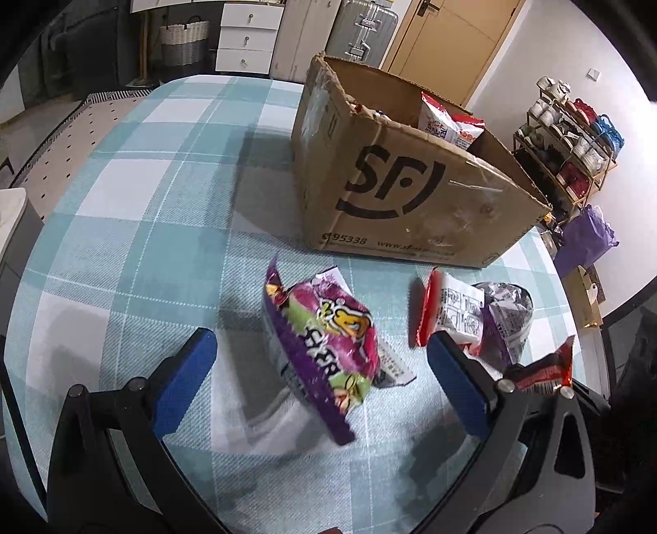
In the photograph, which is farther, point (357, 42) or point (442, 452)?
point (357, 42)

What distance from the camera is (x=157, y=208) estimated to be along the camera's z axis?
171mm

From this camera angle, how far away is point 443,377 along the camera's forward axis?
0.287 ft

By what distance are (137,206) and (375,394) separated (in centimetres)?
22.9

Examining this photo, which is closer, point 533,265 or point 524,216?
point 524,216

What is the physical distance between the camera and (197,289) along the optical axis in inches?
5.86

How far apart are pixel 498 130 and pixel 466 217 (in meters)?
2.29

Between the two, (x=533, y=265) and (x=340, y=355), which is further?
(x=533, y=265)

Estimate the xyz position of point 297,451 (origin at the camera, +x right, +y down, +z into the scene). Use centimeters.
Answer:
(-1.4, 11.1, 11.3)

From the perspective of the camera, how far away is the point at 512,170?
7.64 inches

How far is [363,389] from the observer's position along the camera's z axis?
89 mm

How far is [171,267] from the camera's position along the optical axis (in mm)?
151

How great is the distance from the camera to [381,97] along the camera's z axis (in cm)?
22.4

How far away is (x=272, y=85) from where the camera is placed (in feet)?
1.16

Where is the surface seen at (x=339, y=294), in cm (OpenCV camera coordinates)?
(0.9, 2.0, 13.7)

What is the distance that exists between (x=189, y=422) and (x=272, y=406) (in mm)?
50

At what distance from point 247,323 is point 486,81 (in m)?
2.75

